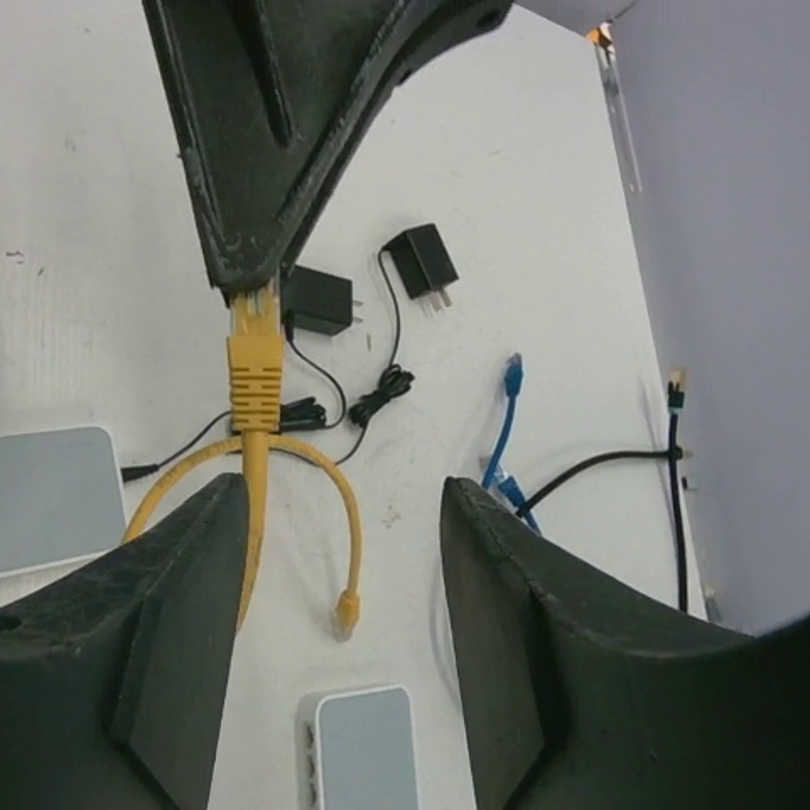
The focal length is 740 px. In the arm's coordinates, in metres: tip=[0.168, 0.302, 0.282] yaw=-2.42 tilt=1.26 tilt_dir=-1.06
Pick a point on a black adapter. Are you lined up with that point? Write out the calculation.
Black adapter: at (414, 248)
Where the gripper would land if it went straight down: (49, 588)
Error right in the image: about 0.220 m
Error up in the image: about 0.254 m
Image right, in the arm's axes = (cos(yaw), sin(yaw)) = (cos(-2.42), sin(-2.42)) = (-0.751, -0.661)
Image up, in the arm's axes = (-sin(yaw), cos(yaw)) = (0.661, -0.751)
Move = error right * image right + error up * image up = 0.220 * (-0.751, -0.661) + 0.254 * (0.661, -0.751) = (0.003, -0.336) m
Target = tip + move = (0.168, 0.302) + (0.003, -0.336) = (0.171, -0.034) m
Distance to move = sqrt(0.003^2 + (-0.336)^2) = 0.336 m
Lined up (within 0.02 m)? 0.336 >= 0.02, so no
